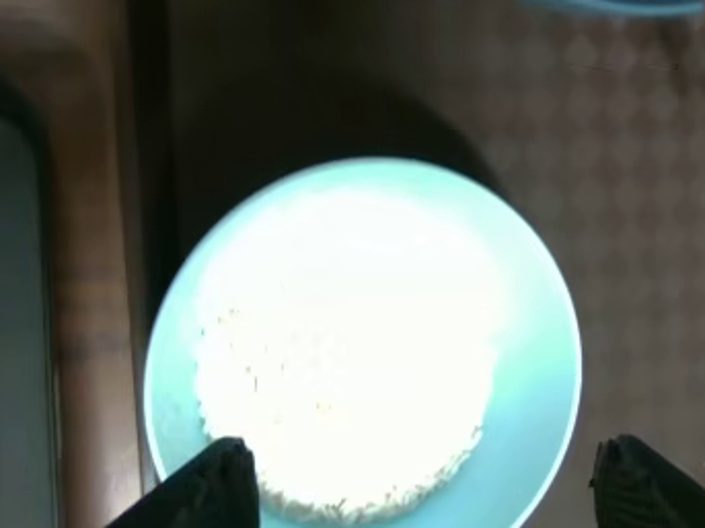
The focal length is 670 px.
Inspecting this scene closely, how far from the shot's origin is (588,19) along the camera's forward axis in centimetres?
23.8

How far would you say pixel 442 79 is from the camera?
228 mm

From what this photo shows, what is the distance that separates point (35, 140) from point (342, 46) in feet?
0.321

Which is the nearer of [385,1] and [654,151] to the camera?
[385,1]

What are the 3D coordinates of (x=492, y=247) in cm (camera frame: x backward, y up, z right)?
(-20.5, 0.5, 4.4)

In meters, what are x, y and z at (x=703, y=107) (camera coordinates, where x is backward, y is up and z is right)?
(-0.250, 0.062, 0.140)

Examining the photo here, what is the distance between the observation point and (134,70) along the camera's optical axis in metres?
0.209

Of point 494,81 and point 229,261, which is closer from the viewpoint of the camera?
point 229,261

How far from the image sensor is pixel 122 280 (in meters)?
0.211

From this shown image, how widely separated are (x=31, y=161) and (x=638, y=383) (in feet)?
0.727

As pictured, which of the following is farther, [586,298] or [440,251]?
[586,298]

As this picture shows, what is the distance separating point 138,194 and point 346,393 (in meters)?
0.090

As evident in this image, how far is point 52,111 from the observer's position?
20.5cm

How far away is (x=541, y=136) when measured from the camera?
236 mm

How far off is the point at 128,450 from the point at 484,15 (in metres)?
0.186

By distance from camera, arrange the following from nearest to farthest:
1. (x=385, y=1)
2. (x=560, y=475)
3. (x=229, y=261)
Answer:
(x=229, y=261), (x=385, y=1), (x=560, y=475)

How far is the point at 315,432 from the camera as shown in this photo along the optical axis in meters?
0.215

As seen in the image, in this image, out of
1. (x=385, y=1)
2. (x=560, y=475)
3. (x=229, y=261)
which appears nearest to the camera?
(x=229, y=261)

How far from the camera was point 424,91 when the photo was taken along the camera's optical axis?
227 mm

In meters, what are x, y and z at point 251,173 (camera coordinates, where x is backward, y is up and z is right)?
(-0.217, 0.029, -0.032)

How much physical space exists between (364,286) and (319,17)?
0.295 ft

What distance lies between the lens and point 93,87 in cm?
20.7

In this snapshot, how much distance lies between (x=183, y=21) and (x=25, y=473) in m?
0.144
